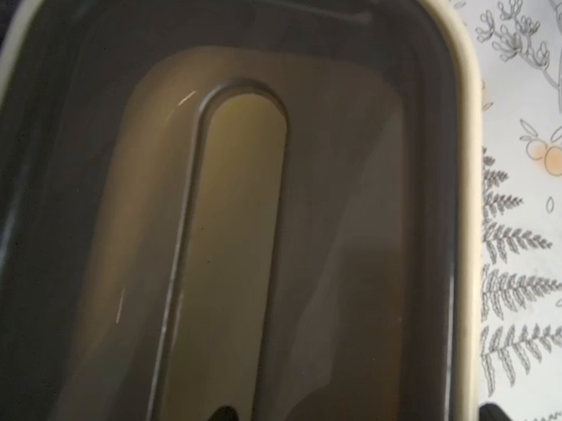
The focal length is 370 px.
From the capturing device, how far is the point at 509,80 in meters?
0.153

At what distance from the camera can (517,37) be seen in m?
0.156

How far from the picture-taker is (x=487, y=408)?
0.083 metres

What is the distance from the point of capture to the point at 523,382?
131 millimetres

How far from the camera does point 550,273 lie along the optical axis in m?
0.136

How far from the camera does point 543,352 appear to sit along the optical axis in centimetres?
13.1

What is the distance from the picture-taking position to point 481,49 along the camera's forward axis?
0.157m

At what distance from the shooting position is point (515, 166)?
0.478ft

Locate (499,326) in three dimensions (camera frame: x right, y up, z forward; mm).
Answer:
(89, -44, 136)

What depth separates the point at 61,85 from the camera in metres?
0.098

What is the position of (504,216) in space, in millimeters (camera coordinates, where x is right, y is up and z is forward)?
(95, -2, 143)

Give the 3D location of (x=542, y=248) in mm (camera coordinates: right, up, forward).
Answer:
(110, -15, 138)
